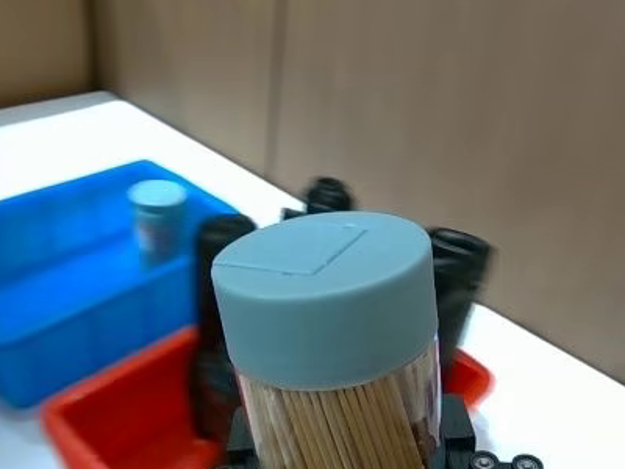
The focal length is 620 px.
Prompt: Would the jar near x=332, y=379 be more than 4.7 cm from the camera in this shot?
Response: yes

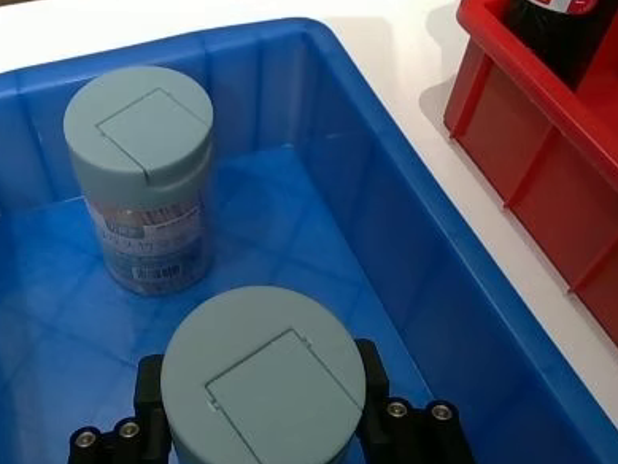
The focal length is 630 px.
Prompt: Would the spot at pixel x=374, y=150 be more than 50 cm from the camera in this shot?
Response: no

